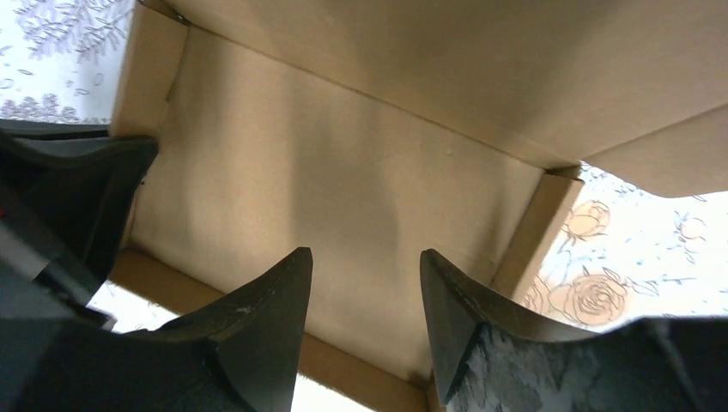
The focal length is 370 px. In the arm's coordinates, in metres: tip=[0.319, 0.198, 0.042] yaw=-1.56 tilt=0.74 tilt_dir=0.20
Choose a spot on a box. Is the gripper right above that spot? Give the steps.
Box: at (378, 128)
Where the gripper would land: (380, 233)
Gap right in the picture: about -0.001 m
Gap up in the picture: about 0.053 m
Picture right, in the arm's axes = (cos(yaw), sin(yaw)) = (cos(-1.56), sin(-1.56)) = (0.011, -1.000)
Picture up, in the arm's axes = (-sin(yaw), cos(yaw)) = (1.000, 0.011)
Move = gap right * picture right + gap up * picture up = -0.001 * (0.011, -1.000) + 0.053 * (1.000, 0.011) = (0.053, 0.002) m
New position = tip + move = (0.319, 0.198) + (0.053, 0.002) = (0.372, 0.200) m
Distance to move = sqrt(0.053^2 + 0.002^2) = 0.053 m
Lined up (within 0.02 m)? 0.053 >= 0.02, so no
